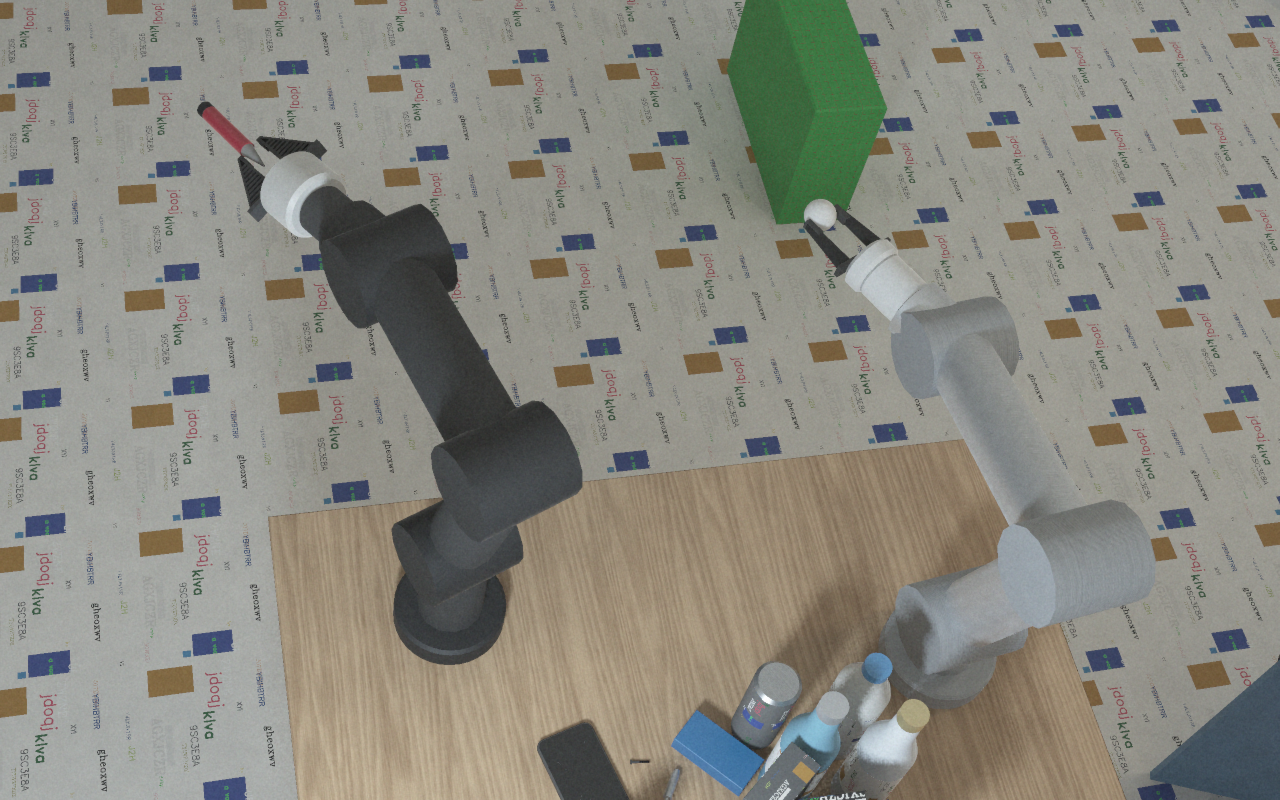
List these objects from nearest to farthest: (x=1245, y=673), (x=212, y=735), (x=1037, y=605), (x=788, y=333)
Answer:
(x=1037, y=605) → (x=212, y=735) → (x=1245, y=673) → (x=788, y=333)

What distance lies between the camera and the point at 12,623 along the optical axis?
2.751 meters

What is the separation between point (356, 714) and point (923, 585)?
0.647m

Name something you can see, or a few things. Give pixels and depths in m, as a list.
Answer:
- box [717,753]: 1.813 m
- marker [228,132]: 1.792 m

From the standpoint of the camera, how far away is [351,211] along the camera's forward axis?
65.69 inches

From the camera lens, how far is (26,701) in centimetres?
268.2

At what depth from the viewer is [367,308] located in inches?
63.76

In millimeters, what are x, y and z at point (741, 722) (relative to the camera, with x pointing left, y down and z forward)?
(-113, 358, 1812)

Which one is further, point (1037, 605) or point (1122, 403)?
point (1122, 403)

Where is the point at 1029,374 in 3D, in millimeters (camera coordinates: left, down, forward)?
(-805, -53, 3369)

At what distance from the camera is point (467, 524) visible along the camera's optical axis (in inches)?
58.97

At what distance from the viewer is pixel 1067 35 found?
395.6 centimetres

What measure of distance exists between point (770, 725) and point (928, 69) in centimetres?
238.8

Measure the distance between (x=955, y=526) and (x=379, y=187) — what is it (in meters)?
1.733

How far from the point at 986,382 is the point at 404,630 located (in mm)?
703

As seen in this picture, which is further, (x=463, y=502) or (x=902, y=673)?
(x=902, y=673)

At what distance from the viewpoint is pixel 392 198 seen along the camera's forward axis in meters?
3.370

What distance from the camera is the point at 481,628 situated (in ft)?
6.037
